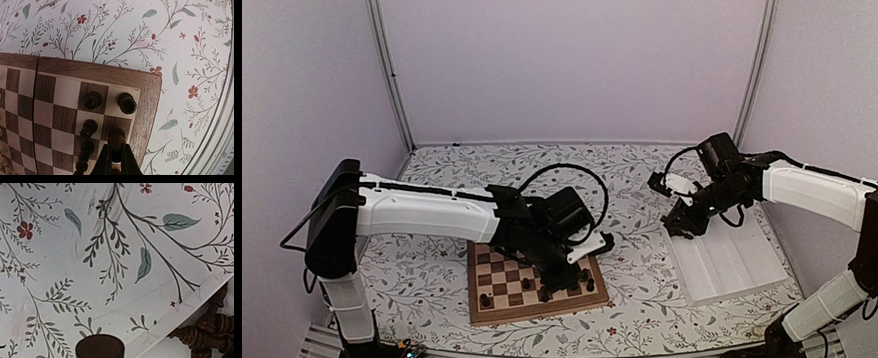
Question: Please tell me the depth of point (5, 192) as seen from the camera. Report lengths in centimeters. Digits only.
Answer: 20

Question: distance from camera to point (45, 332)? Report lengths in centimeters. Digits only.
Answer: 20

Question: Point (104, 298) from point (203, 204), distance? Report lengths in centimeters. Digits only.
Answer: 11

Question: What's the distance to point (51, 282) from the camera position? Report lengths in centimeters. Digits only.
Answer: 21

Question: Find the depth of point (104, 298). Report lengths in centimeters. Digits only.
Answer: 21

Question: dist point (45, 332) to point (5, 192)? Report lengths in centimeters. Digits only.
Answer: 12

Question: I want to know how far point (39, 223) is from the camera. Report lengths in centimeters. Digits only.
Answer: 21

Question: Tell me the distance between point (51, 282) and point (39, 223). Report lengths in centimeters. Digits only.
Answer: 5

